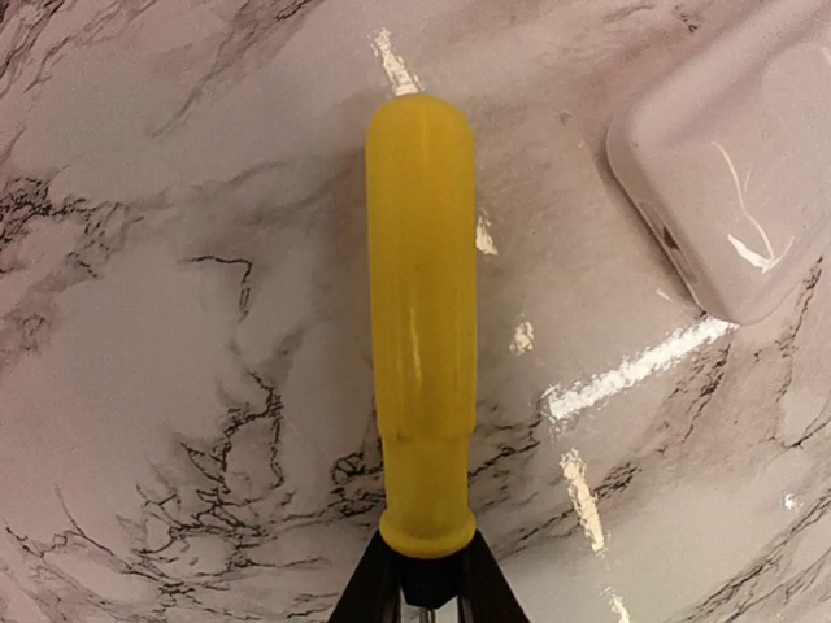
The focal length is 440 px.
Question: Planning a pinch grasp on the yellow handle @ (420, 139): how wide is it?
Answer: Probably around 0.016 meters.

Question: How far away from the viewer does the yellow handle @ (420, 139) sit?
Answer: Close to 0.060 meters.

